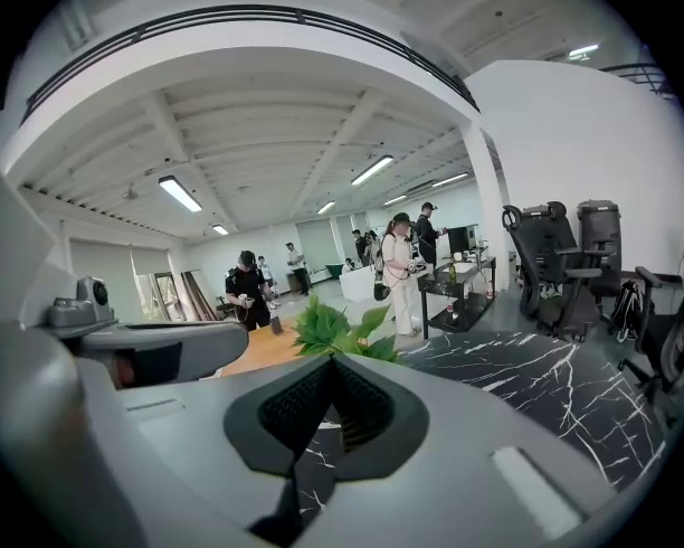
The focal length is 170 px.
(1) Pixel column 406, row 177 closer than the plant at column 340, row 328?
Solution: no
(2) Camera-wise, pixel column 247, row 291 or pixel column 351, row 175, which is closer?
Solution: pixel column 247, row 291
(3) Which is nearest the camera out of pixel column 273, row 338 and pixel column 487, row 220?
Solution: pixel column 273, row 338
